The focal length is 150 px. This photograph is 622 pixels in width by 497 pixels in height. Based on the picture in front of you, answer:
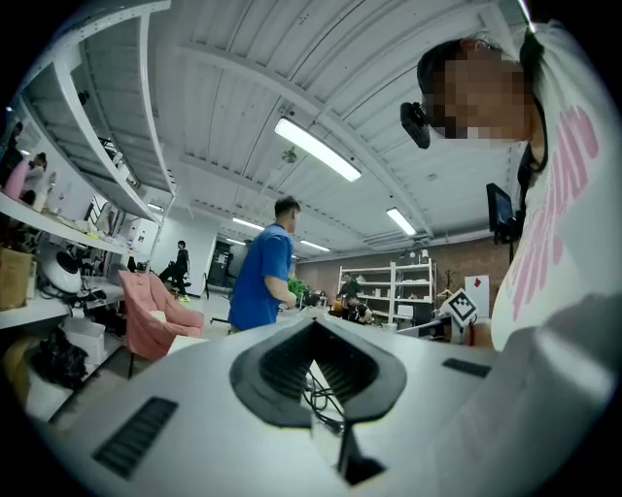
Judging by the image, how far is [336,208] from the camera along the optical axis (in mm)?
3306

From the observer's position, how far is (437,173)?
1.719m

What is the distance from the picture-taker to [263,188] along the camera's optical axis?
2.557 metres

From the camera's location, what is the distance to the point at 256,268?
74.6 cm

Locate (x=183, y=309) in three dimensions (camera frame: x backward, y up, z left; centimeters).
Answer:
(-112.4, -63.1, 130.9)

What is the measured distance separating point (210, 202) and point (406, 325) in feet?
21.220

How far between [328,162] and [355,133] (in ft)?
1.610

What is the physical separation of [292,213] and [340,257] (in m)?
4.524

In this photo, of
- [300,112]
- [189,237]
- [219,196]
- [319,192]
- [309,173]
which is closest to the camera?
[300,112]

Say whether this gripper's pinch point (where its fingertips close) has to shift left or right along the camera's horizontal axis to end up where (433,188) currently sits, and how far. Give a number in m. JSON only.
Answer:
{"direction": "right", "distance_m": 2.142}

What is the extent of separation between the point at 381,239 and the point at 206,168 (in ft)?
15.255

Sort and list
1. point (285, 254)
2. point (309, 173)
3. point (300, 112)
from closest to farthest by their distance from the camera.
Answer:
point (285, 254) → point (300, 112) → point (309, 173)

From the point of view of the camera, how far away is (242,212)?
13.207 ft

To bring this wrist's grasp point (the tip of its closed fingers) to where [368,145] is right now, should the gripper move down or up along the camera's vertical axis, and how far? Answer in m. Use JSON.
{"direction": "up", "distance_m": 1.405}

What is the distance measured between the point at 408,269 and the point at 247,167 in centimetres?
445.5

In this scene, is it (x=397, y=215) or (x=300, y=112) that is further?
(x=397, y=215)

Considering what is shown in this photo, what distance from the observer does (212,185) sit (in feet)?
9.438

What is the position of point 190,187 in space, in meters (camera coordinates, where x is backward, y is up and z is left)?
(-2.926, 1.520, 3.088)

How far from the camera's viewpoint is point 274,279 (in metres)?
0.678

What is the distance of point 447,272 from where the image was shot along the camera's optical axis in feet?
8.879

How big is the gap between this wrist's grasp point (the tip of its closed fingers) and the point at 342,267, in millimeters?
5271

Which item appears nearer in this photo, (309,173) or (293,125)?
(293,125)

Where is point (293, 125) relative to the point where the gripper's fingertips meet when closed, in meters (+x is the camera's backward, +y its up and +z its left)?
(-1.096, 1.278, 0.191)

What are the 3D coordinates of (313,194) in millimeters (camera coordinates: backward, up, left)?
(-2918, 1095, -24)

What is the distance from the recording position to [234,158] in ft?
6.921

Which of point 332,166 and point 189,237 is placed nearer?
point 332,166

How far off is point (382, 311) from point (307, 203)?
143.10 inches
